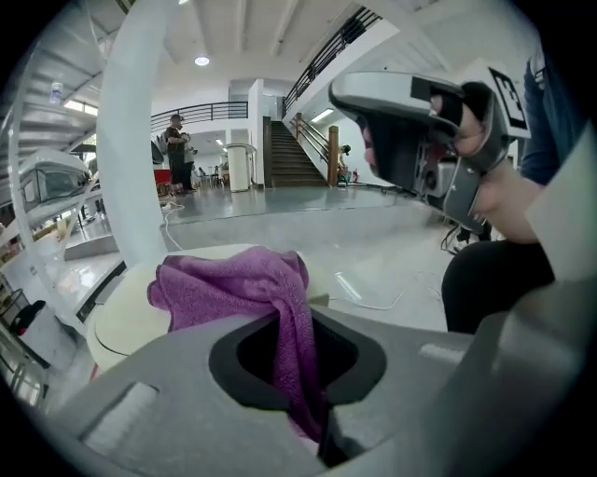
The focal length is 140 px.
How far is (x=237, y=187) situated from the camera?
6.837 ft

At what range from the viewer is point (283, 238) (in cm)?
94.1

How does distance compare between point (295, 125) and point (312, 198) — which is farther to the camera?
point (295, 125)

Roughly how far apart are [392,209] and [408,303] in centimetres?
95.6

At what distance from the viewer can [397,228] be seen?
4.309 feet

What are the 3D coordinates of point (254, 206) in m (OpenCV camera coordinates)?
(-0.339, -0.234, 1.062)

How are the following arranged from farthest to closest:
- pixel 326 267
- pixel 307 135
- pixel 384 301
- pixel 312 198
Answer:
pixel 307 135, pixel 312 198, pixel 326 267, pixel 384 301

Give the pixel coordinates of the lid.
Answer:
(126,317)

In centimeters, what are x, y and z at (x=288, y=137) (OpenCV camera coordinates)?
(-29.0, -322.1, 403.2)

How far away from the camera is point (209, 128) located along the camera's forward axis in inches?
164.81

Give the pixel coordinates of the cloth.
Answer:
(238, 283)

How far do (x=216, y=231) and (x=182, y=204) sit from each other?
106.1 centimetres

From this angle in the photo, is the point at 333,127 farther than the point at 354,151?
No

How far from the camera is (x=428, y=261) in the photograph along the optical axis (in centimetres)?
82.3

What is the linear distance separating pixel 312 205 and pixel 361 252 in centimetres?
51.6

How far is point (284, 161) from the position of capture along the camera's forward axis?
3.11 m

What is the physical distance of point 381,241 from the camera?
1108mm

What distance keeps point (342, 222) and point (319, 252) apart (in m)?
0.31

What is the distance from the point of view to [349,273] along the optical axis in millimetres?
764
